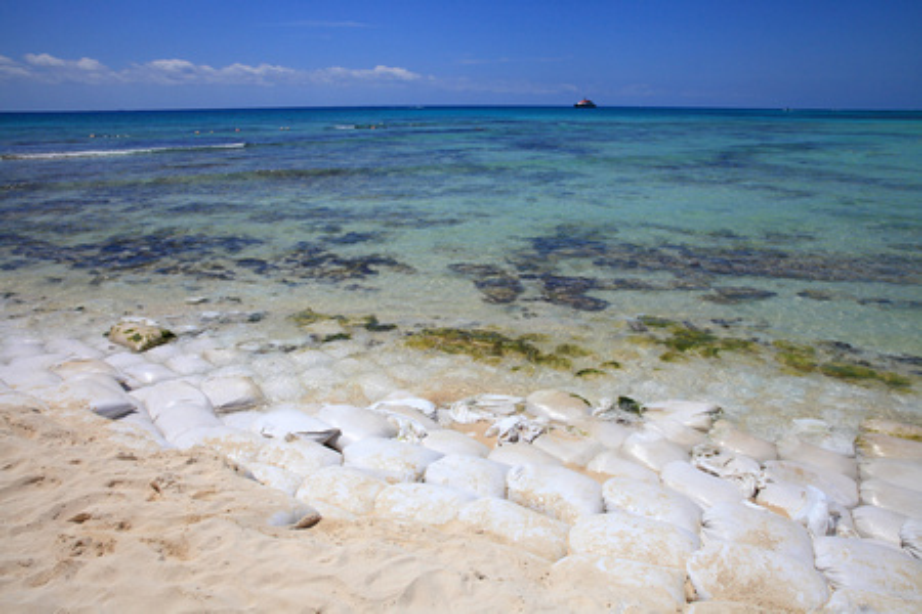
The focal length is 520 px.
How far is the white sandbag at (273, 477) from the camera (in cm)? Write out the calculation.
Endpoints: (246, 465), (299, 487)
Physical size: about 35.3 cm
Apparent size = sqrt((299 - 246)^2 + (487 - 465)^2) = 57 px
Distance from the camera = focal length * physical size / apparent size = 520 * 35.3 / 57 = 322.0 cm
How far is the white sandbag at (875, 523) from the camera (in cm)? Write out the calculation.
Endpoints: (851, 517), (902, 530)
Physical size: about 31.1 cm
Apparent size = sqrt((902 - 851)^2 + (530 - 517)^2) = 53 px
Distance from the camera = focal length * physical size / apparent size = 520 * 31.1 / 53 = 305.1 cm
